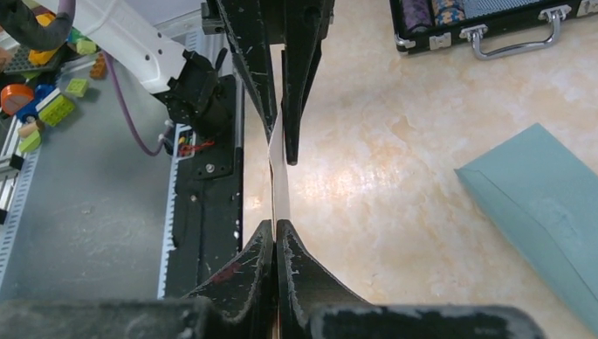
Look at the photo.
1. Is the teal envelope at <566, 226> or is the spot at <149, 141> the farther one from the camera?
The spot at <149, 141> is further.
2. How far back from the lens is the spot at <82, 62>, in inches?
The spot at <82, 62> sits about 33.4 inches away.
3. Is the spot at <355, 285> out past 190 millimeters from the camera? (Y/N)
Y.
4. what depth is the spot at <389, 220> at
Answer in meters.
It's about 0.481 meters away.
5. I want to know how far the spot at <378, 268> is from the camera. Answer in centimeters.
Roughly 46.0 centimeters.
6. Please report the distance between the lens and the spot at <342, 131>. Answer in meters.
Somewhere near 0.559 meters.
